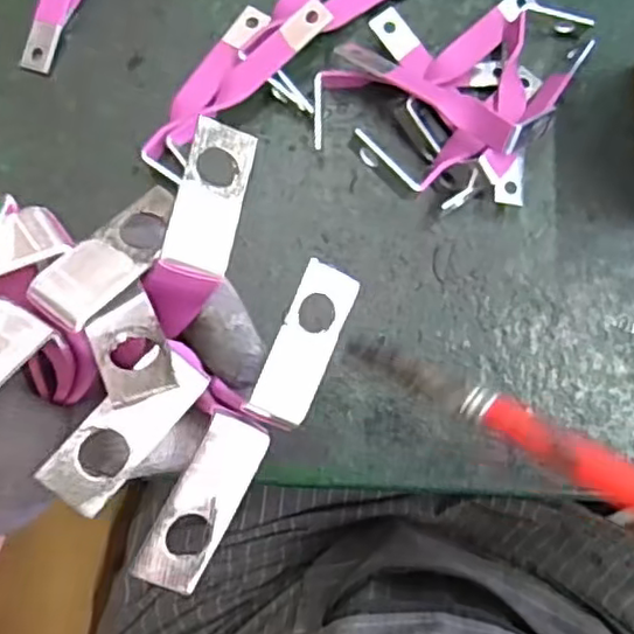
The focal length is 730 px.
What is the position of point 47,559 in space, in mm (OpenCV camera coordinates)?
(-184, 167, 529)

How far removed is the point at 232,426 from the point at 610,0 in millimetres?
330

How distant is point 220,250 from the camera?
17.7cm

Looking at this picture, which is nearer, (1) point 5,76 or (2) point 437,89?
(2) point 437,89

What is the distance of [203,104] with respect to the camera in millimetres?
373

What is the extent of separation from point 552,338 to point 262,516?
0.748ft

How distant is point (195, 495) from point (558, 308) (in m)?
0.238

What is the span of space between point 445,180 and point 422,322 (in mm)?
72

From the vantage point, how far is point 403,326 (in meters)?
0.357

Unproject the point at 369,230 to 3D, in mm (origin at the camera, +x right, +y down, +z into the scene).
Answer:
(28, -44, 362)

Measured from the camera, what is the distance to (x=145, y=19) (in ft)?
1.278

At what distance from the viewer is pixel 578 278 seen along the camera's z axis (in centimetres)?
35.3

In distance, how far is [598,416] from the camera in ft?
1.129

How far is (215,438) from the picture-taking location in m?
0.171

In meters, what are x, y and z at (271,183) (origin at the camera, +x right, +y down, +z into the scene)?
(-0.022, -0.067, 0.369)

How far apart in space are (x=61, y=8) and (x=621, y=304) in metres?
0.324

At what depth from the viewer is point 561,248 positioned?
0.356 m

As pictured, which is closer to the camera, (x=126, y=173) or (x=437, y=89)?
(x=437, y=89)

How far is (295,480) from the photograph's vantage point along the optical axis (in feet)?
1.147

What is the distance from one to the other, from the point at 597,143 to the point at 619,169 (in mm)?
18
